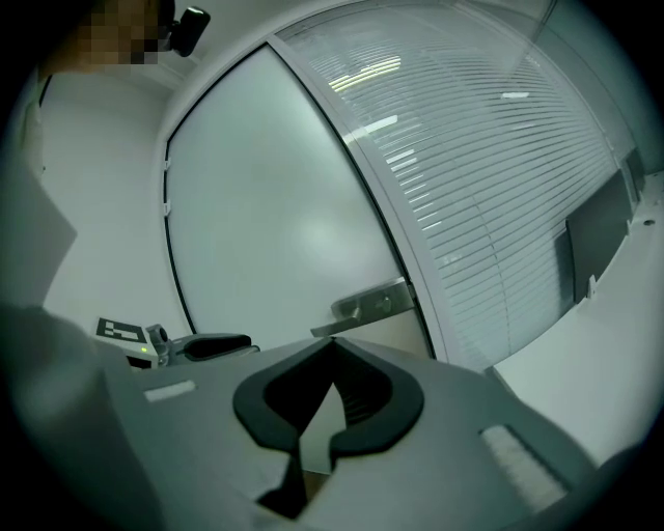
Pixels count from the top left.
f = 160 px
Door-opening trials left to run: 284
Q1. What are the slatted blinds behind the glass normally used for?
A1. They're used to control light and give privacy.

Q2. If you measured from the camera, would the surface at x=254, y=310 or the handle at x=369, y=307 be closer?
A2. handle at x=369, y=307

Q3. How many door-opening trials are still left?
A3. There are 284 door-opening trials left to run.

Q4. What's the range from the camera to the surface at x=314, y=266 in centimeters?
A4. 35.6

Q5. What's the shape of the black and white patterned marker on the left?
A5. Roughly rectangular

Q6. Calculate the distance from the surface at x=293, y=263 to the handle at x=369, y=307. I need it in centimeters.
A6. 20.2

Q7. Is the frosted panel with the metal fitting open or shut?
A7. Shut

